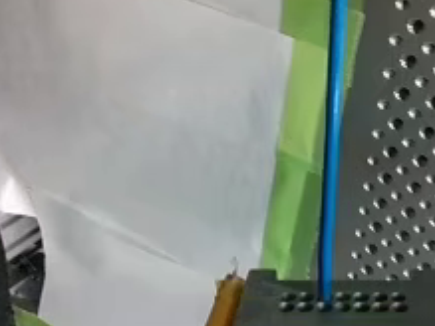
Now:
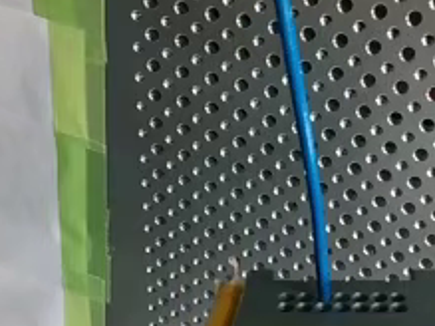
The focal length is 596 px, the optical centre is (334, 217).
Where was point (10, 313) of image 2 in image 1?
[193, 314]
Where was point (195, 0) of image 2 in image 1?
out of view
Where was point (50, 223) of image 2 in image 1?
[252, 237]
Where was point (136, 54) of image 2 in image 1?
[385, 80]
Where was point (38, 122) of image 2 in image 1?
[261, 138]
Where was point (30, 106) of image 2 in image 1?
[256, 122]
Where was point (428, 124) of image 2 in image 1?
out of view
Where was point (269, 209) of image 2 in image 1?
out of view
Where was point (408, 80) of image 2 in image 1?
out of view
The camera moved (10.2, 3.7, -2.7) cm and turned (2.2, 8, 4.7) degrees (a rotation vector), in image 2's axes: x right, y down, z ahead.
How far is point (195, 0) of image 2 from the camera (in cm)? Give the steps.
Match in image 1: out of view, so can't triangulate
Depth by eye ≈ 36.1 cm
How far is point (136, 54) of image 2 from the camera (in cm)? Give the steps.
Match in image 1: (385, 80)
Lens distortion: small
With the camera's turn undone = (385, 80) rotated by (-2.2, -8, -4.7) degrees = (291, 104)
Parallax in x = 291 − 136 = 155 px
Pixels from centre = 291 − 334 = -43 px
Depth = (focal length × move right − pixels from centre × move ahead) / parallax = (596 × 10.2 − (-43) × (-2.7)) / 155 = (6079.2 − 116.1) / 155 = 5963.1 / 155 = 38.5 cm
